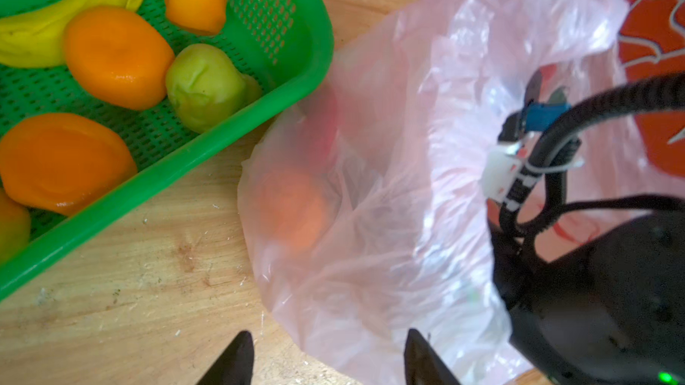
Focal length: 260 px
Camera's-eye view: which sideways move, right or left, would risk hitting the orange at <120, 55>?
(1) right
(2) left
2
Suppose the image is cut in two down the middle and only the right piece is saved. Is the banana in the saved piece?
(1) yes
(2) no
2
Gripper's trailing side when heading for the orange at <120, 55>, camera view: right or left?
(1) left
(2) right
2
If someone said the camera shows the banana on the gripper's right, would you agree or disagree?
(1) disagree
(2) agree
1
